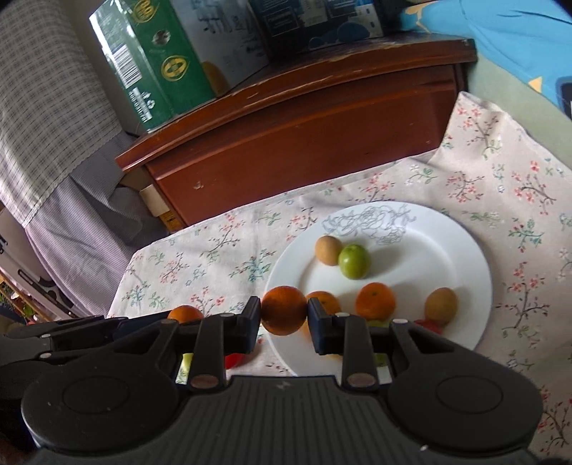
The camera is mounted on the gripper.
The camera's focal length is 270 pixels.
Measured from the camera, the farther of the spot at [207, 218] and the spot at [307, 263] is the spot at [207, 218].
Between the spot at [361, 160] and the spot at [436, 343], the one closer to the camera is the spot at [436, 343].
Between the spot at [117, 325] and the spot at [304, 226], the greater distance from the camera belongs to the spot at [304, 226].
